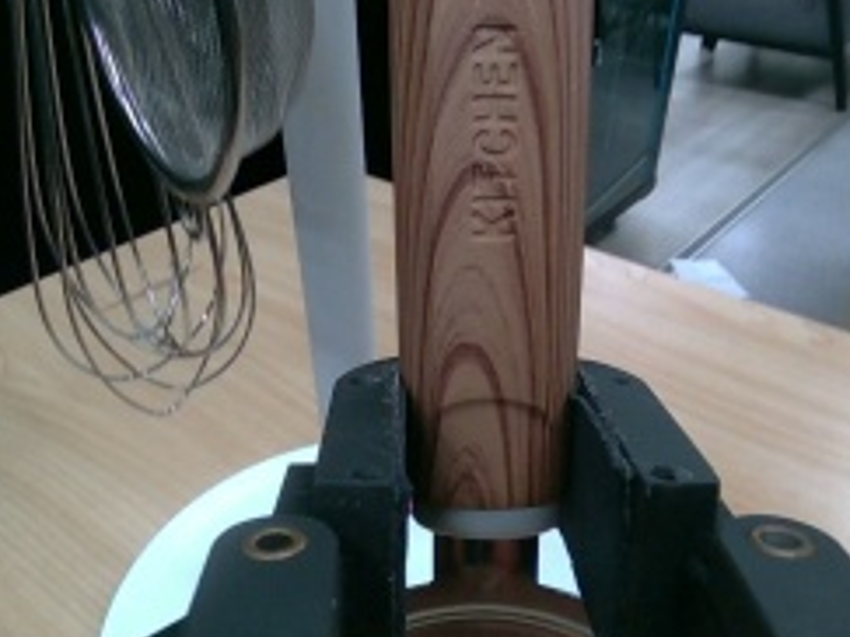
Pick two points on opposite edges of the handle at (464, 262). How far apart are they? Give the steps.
True size ≈ 2.3 cm
Endpoints: (397, 262), (582, 262)
Size in the image = 582 - 397 = 185 px
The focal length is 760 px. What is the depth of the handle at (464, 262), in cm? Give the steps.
Depth = focal length · true size / size in the image = 760 · 2.3 / 185 = 9.4 cm
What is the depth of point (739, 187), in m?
2.315
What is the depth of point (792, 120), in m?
2.790
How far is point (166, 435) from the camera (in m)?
0.403
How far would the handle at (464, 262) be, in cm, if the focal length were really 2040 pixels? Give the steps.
Depth = focal length · true size / size in the image = 2040 · 2.3 / 185 = 25.4 cm
